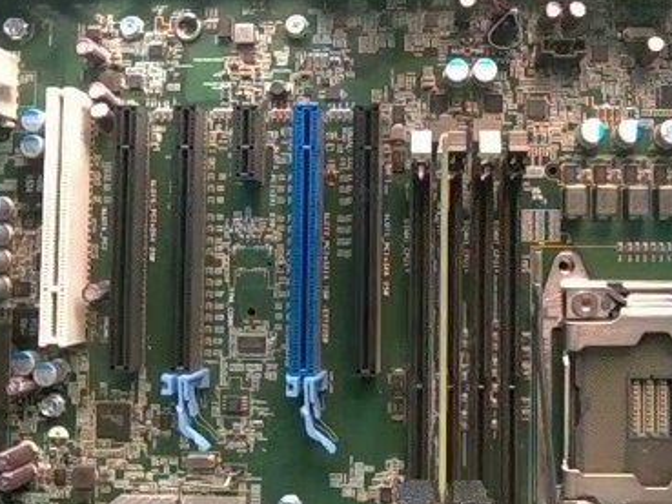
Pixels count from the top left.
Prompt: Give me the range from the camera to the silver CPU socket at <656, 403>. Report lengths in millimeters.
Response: The depth is 233 millimeters.

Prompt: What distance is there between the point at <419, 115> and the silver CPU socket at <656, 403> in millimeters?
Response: Around 126 millimeters.

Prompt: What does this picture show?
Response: It shows a green computer motherboard with white, black and blue expansion slots, memory slots and part of a metal-framed processor socket.

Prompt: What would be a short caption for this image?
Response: Close-up of a computer motherboard

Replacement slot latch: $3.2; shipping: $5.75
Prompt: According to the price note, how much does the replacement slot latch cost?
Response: $3.2

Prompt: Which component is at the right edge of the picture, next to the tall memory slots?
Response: The metal-framed CPU socket

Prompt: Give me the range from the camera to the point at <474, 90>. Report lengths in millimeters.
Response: Close to 243 millimeters.

